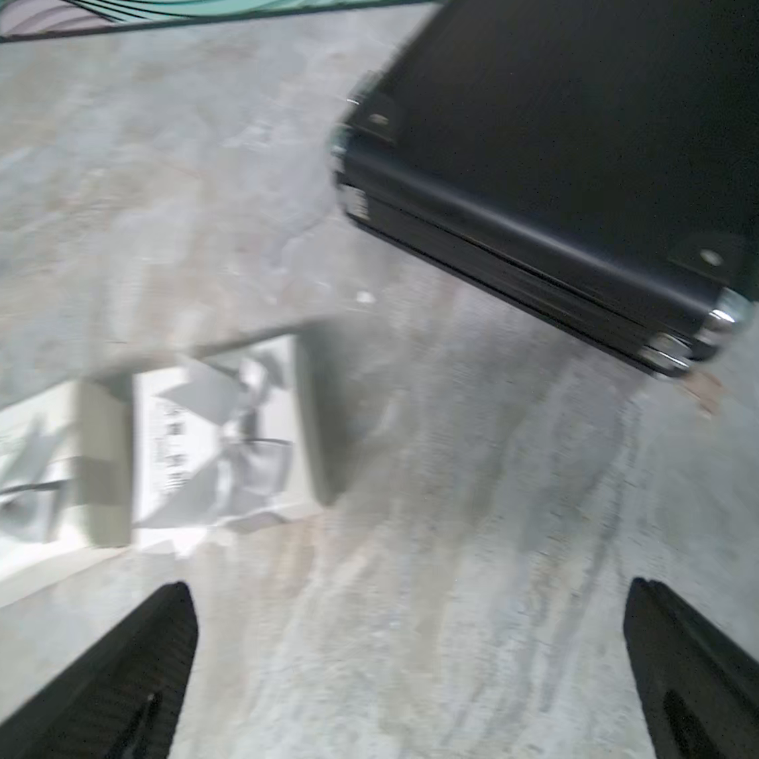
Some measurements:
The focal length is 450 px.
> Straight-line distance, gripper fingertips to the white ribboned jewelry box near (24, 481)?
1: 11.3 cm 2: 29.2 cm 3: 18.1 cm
3
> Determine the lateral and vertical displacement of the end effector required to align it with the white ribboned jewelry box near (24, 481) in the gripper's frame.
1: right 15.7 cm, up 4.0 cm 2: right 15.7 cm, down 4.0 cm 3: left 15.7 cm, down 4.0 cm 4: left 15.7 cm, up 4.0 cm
3
